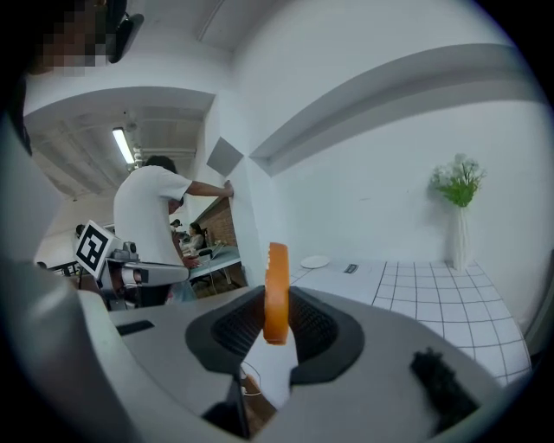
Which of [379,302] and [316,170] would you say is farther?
[316,170]

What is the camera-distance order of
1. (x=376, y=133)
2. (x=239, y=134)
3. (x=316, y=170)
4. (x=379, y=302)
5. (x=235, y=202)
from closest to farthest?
(x=379, y=302)
(x=376, y=133)
(x=316, y=170)
(x=239, y=134)
(x=235, y=202)

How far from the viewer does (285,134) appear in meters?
0.654

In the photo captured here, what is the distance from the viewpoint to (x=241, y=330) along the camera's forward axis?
0.230 ft

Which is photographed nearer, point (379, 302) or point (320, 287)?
point (379, 302)

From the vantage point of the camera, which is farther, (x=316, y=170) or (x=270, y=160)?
(x=270, y=160)

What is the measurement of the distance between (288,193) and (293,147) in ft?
0.956

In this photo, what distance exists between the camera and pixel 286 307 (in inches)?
3.93

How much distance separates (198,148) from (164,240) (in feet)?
8.570

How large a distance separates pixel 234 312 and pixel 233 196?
1068 millimetres

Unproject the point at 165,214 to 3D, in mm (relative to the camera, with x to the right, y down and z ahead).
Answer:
(-687, -40, 658)

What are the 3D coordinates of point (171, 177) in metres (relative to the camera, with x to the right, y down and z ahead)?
(-0.635, -0.258, 0.637)

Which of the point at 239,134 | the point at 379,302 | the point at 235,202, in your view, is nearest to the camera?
the point at 379,302

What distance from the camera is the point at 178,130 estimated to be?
6.601 ft

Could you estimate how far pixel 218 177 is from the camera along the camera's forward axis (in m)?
1.534

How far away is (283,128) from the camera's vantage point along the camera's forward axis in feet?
1.945

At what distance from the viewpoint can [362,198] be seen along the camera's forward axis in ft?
1.679

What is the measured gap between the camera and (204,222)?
2.983 metres

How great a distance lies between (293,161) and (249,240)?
61.1 centimetres

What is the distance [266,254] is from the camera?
844 mm

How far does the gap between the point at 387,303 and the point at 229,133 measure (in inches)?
45.45

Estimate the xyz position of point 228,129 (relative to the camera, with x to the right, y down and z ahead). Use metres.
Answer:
(-0.338, -0.634, 0.767)

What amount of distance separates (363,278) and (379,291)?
95mm
